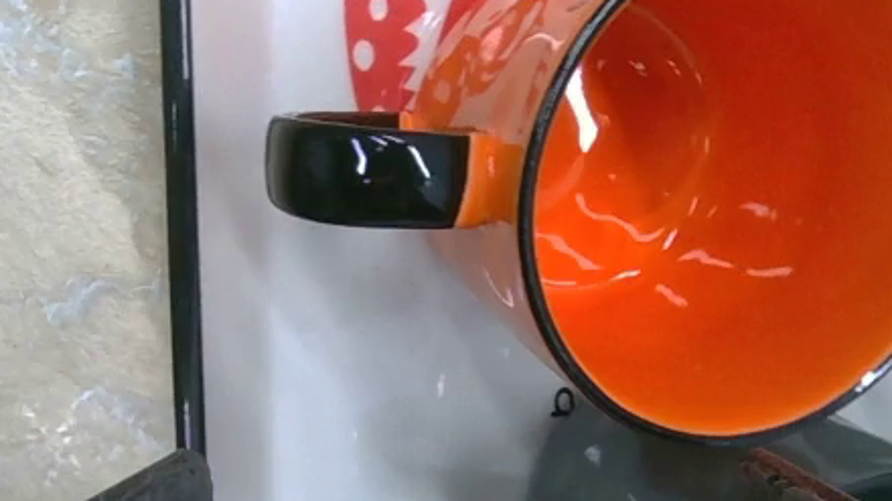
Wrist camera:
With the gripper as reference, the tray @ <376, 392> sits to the left.
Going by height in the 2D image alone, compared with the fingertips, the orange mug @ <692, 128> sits higher.
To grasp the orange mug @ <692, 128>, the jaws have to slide right.
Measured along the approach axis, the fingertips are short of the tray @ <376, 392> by 2.2 inches.
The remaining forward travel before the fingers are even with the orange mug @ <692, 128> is 3.7 inches.
